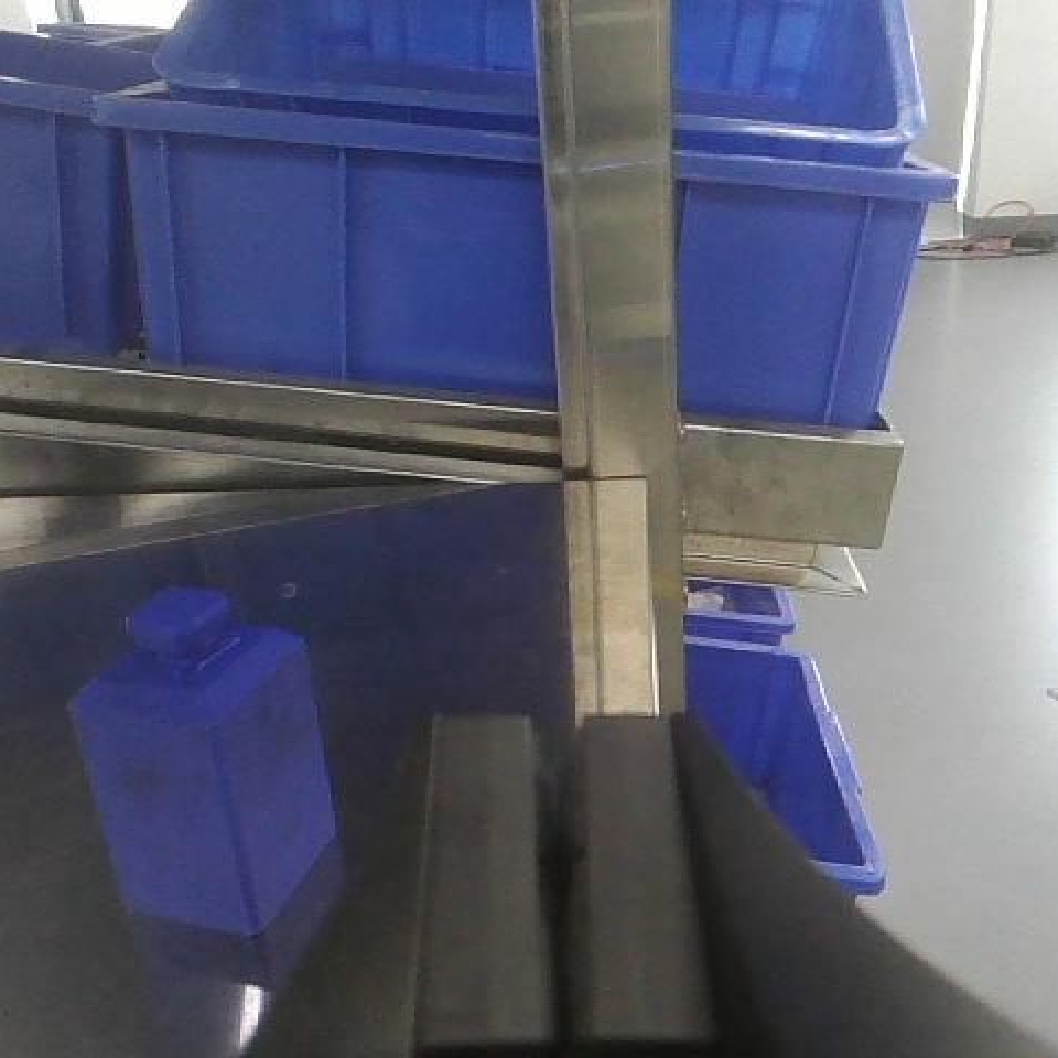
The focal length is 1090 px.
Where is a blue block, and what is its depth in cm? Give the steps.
Location: (197, 726)
Opposite edges: (173, 588), (232, 931)
Size in the image = sqrt((232 - 173)^2 + (931 - 588)^2) = 348 px
Physical size ≈ 9.4 cm
Distance = focal length * physical size / size in the image = 1090 * 9.4 / 348 = 29.4 cm
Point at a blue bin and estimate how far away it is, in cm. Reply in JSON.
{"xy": [761, 699], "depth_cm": 113.2}
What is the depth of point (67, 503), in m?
0.605
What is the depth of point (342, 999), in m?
0.074
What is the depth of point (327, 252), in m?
0.620
